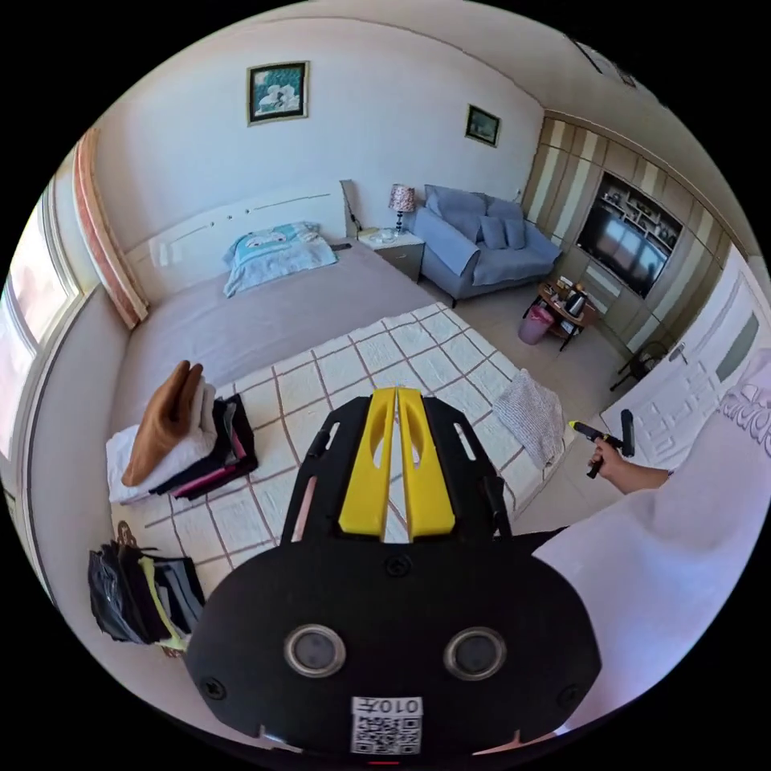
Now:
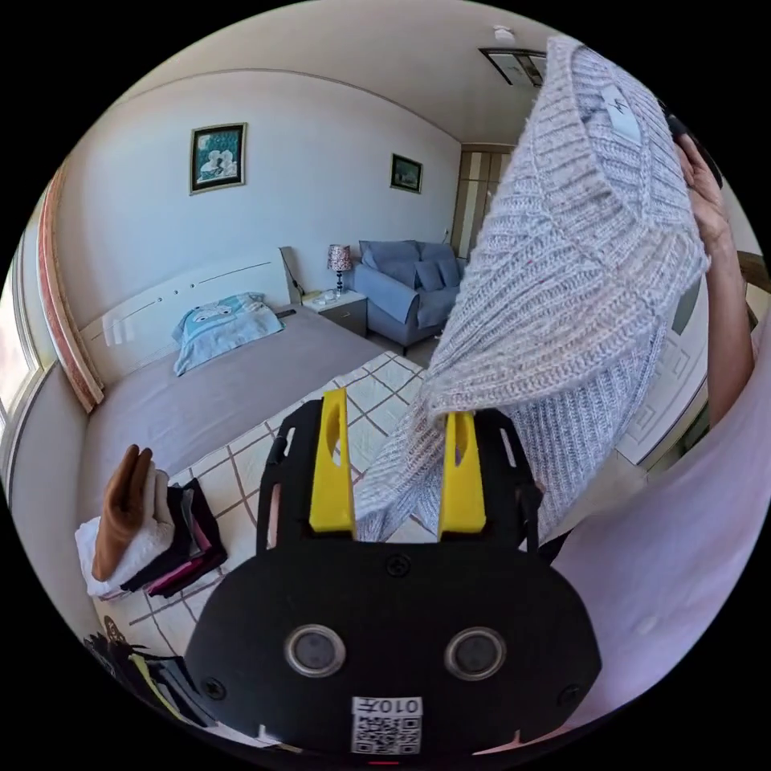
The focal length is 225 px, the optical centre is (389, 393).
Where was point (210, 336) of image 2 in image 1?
[262, 262]
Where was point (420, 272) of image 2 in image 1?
[484, 227]
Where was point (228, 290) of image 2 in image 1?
[284, 218]
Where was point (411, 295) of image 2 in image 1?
[471, 249]
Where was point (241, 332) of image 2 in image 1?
[294, 260]
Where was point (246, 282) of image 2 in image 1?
[303, 211]
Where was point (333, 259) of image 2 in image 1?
[396, 199]
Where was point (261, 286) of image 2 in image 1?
[318, 216]
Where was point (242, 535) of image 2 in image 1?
[276, 448]
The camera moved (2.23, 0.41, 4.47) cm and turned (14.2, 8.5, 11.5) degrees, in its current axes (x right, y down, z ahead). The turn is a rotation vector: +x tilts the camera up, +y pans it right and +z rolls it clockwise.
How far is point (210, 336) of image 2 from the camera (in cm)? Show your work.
In image 1: (262, 262)
Lens distortion: too large to triangulate
Estimated depth ≈ 114.5 cm
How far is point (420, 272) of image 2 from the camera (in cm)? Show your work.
In image 1: (484, 227)
Lens distortion: too large to triangulate
Estimated depth ≈ 253.3 cm
